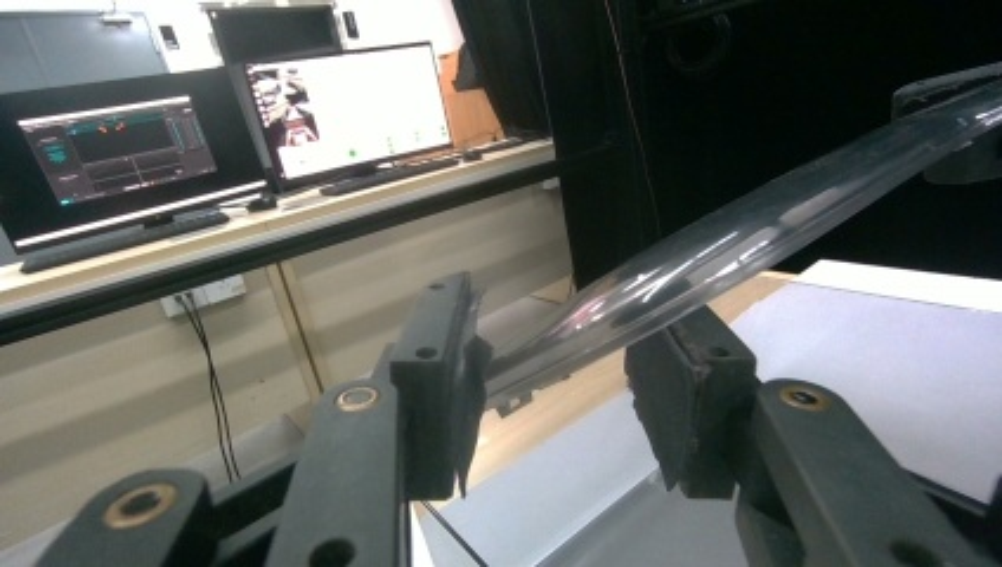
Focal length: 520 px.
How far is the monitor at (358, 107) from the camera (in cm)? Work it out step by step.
True size ≈ 58.0 cm
Edge pixels: (262, 127), (440, 92)
Size in the image = sqrt((440 - 262)^2 + (127 - 92)^2) = 181 px
Distance from the camera = focal length * true size / size in the image = 520 * 58.0 / 181 = 166.6 cm
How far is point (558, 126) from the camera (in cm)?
131.8
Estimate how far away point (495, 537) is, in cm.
27.7
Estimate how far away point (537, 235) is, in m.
1.768
